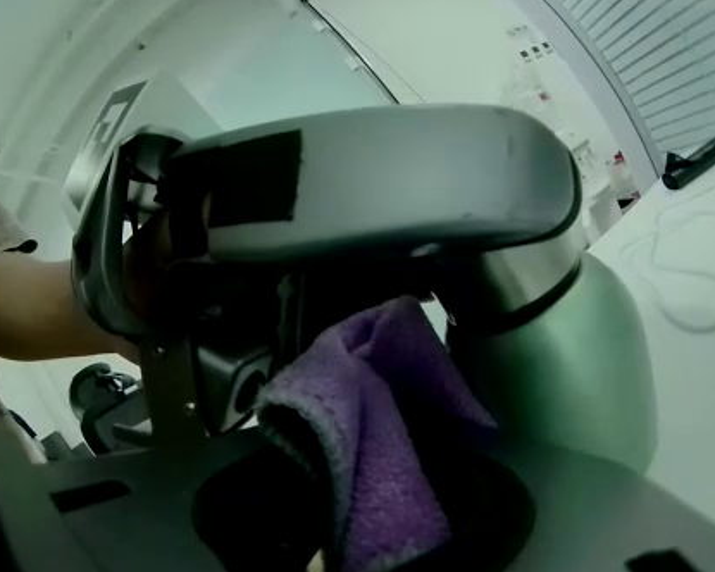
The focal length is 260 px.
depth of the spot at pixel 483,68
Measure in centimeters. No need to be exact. 137 centimeters.
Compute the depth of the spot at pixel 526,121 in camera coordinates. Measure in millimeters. 49 millimeters.
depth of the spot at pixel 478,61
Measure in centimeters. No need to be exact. 136 centimeters.
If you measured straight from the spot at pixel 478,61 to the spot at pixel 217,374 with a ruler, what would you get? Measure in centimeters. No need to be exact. 223 centimeters.
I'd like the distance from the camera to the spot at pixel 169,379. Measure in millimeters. 95 millimeters.
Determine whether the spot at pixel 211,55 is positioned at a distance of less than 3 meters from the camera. Yes.
